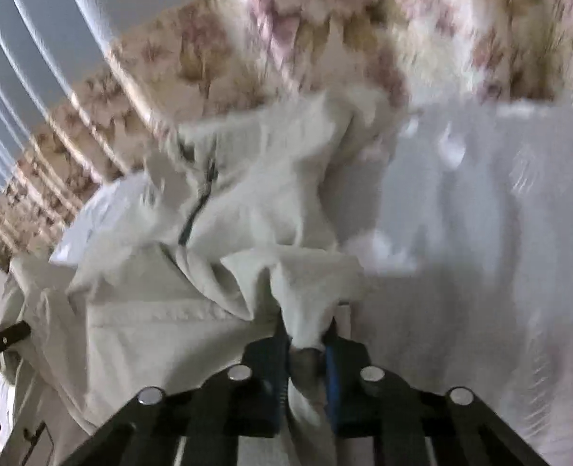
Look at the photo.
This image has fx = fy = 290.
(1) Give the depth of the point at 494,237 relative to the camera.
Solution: Maybe 16.0 cm.
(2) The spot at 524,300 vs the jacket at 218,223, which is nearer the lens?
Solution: Closer: the spot at 524,300
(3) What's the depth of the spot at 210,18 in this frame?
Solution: Close to 37.6 cm.
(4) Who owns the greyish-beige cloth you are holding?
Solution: I can't tell from the photo.
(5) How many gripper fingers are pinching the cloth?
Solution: Two gripper fingers are pinching the cloth.
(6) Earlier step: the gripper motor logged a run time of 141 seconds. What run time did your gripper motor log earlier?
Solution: 141 seconds
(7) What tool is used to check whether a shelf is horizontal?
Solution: A spirit level
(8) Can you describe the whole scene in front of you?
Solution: A crumpled piece of greyish-beige fabric, which looks like a garment, is held up by my black gripper at the bottom of the view. Behind it is a smooth grey surface, with a floral-patterned fabric in pink and cream tones along the top and left.
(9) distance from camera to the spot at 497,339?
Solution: Roughly 12.1 cm.
